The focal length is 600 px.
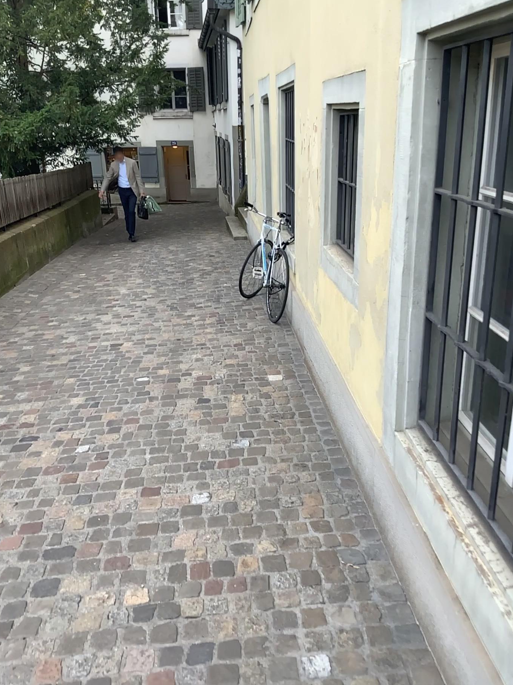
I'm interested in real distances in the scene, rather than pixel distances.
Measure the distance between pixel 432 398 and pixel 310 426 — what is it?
4.32 feet

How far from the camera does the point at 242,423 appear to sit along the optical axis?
350 centimetres

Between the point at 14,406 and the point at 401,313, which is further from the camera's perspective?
the point at 14,406

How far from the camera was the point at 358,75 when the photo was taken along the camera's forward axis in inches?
102

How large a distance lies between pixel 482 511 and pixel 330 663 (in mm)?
685

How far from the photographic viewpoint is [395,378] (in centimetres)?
220

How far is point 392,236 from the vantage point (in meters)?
2.10

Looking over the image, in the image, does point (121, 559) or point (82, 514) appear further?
point (82, 514)

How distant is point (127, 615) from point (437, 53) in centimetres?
211

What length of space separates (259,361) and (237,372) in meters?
0.27

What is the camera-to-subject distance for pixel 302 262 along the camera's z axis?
4.33 meters

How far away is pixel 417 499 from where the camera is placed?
6.55 feet

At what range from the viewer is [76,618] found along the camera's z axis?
6.87 feet

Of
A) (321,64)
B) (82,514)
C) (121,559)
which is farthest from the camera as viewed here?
(321,64)

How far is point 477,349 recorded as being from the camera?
165 cm

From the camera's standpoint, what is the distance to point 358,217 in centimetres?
267

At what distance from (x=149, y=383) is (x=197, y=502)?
5.10 ft

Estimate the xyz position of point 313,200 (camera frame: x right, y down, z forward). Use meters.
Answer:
(0.37, -0.92, 3.90)

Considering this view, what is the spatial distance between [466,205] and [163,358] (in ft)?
10.3

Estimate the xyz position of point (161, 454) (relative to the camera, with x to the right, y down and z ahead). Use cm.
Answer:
(-51, 59, 320)

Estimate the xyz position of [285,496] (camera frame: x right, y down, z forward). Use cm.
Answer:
(13, 71, 277)

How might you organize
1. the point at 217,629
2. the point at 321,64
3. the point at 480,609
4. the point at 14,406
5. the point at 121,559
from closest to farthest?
the point at 480,609 → the point at 217,629 → the point at 121,559 → the point at 321,64 → the point at 14,406
